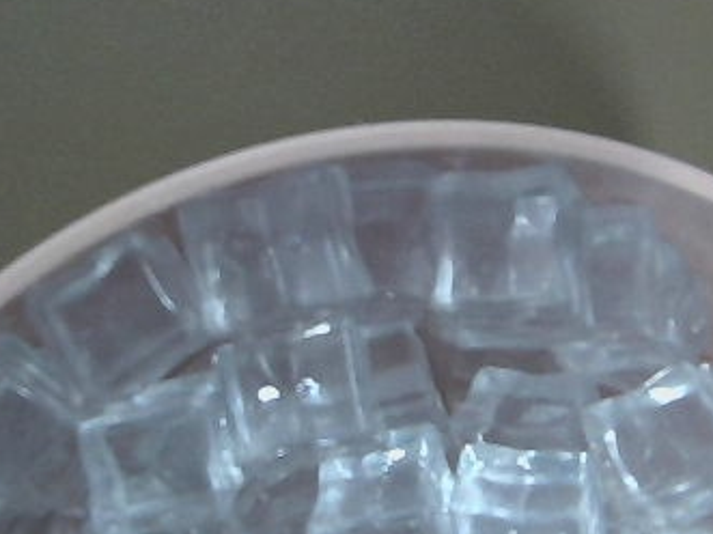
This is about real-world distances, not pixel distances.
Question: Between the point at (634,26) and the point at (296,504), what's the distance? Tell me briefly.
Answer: Roughly 137 mm in a straight line.

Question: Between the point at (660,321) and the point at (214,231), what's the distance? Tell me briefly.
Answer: Roughly 77 mm in a straight line.

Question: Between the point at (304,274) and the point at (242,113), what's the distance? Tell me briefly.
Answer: Roughly 78 mm in a straight line.

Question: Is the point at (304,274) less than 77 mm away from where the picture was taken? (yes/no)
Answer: No.

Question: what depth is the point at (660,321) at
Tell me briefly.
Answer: Approximately 172 mm.

